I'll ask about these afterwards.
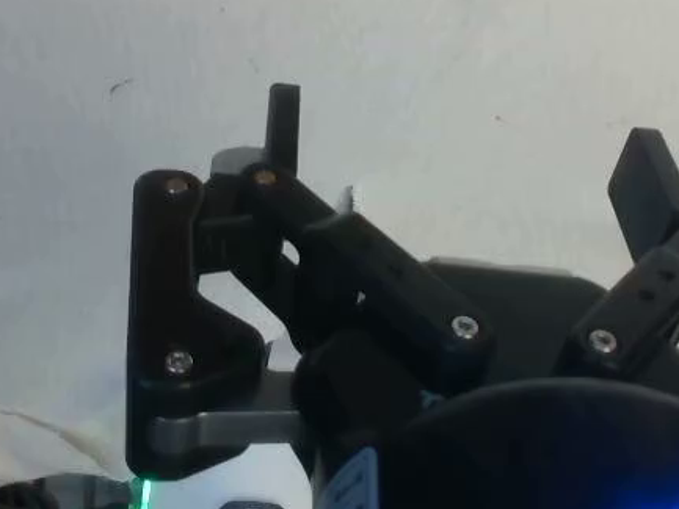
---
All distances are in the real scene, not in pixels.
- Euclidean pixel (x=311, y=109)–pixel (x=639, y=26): 7.7 in
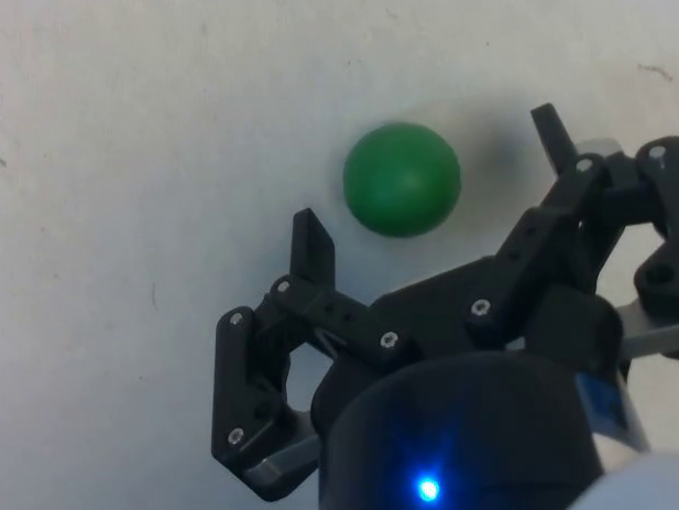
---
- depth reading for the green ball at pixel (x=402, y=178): 9.2 in
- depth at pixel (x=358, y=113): 10.4 in
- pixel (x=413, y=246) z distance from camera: 11.8 in
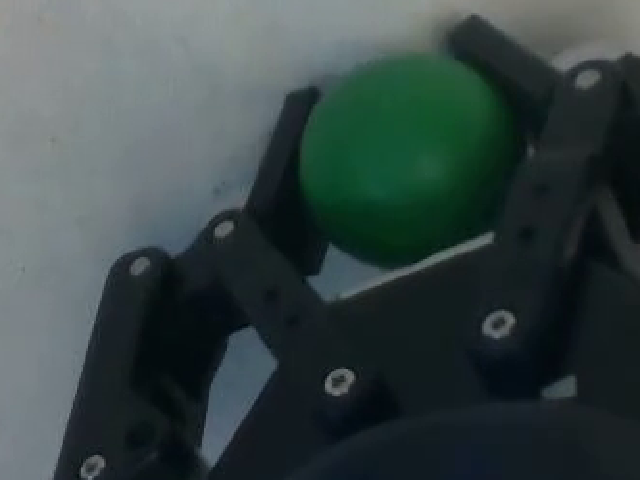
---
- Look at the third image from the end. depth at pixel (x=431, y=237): 25.1 in
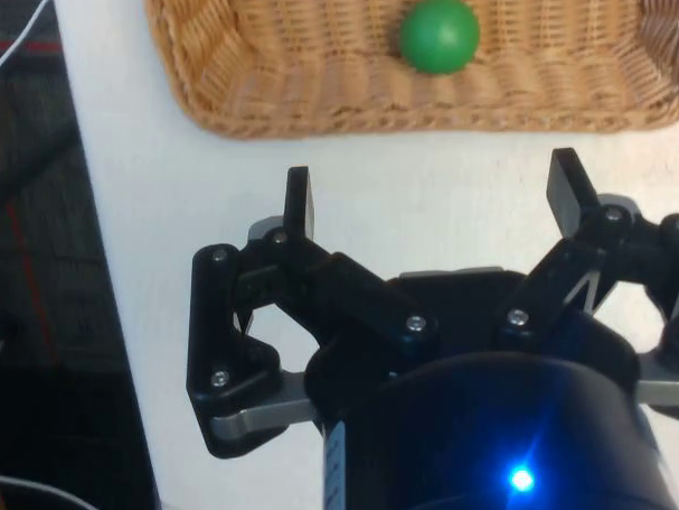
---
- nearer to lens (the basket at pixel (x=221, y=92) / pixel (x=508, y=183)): the basket at pixel (x=221, y=92)
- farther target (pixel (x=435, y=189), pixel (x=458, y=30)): pixel (x=435, y=189)
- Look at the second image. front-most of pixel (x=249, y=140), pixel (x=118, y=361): pixel (x=249, y=140)
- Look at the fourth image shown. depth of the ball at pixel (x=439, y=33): 14.4 in
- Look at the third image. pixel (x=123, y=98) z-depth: 10.2 in
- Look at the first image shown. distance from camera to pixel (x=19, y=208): 24.1 in
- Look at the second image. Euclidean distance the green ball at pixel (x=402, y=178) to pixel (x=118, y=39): 4.5 in
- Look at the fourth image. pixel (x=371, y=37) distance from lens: 16.1 in
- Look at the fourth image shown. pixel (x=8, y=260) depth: 59.9 in
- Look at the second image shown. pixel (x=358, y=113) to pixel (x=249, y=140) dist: 1.8 in
